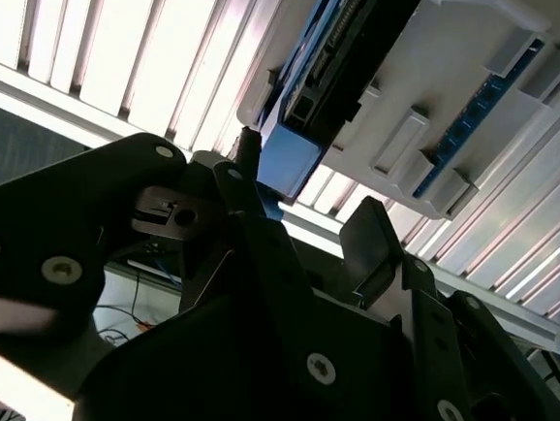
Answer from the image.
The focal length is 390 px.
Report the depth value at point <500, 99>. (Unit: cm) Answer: 29.1 cm
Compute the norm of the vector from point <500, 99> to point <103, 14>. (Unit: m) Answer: 0.302 m
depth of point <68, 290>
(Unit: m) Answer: 0.063 m
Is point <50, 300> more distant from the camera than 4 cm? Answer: yes
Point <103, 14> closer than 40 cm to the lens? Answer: yes
